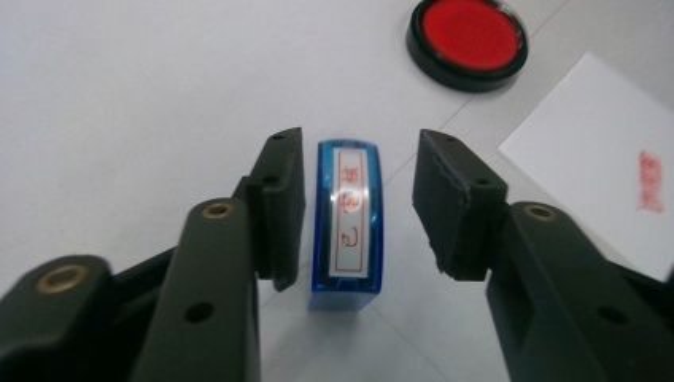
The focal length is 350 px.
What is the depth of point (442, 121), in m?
0.18
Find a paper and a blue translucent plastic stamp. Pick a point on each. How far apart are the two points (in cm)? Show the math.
Paper: pixel (590, 145), depth ≈ 18.6 cm
Blue translucent plastic stamp: pixel (350, 210), depth ≈ 9.5 cm
Offset in the image plane ≈ 13.8 cm
Depth offset = 18.6 - 9.5 = 9.1 cm
Straight-line distance = √(offset in the image plane² + depth offset²) = √(13.8² + 9.1²) = 16.5 cm
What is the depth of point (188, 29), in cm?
18.9
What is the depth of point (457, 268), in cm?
8.6
